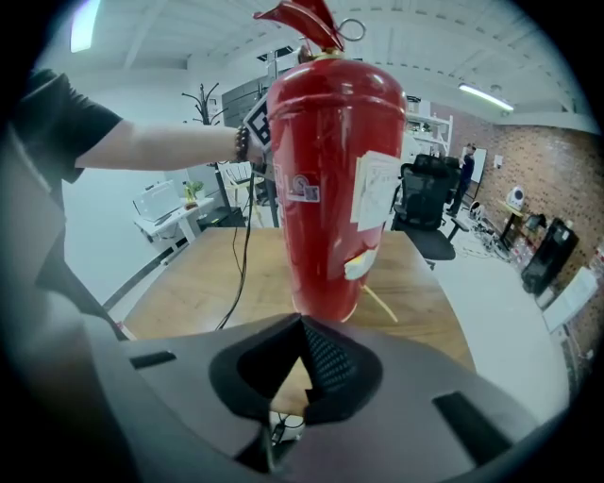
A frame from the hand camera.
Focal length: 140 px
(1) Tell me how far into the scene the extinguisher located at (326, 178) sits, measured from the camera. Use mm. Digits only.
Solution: 93
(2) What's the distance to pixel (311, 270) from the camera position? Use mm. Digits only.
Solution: 152
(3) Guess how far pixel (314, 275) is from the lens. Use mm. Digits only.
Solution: 155
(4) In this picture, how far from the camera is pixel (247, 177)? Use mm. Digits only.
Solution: 1942
